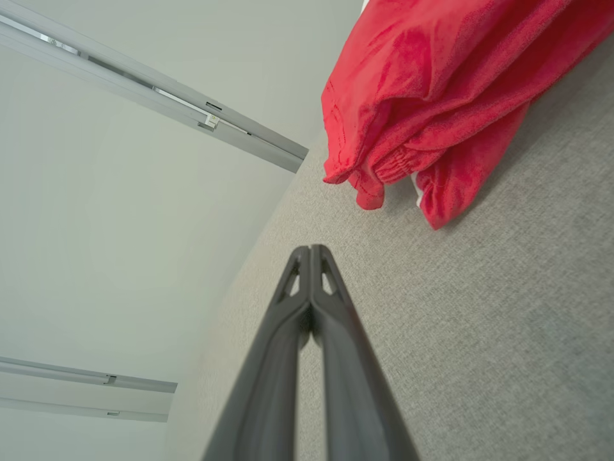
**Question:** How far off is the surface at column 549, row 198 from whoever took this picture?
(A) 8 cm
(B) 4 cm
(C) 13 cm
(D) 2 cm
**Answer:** (C)

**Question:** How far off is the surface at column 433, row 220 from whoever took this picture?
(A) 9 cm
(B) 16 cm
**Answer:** (B)

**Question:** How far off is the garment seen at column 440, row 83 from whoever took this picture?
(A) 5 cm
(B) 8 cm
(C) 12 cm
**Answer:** (C)

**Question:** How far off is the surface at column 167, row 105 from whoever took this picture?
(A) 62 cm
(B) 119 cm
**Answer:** (A)

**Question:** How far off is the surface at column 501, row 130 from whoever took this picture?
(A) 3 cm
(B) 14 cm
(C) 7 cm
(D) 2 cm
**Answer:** (B)

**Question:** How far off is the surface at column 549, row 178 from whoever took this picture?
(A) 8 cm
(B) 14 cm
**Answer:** (B)

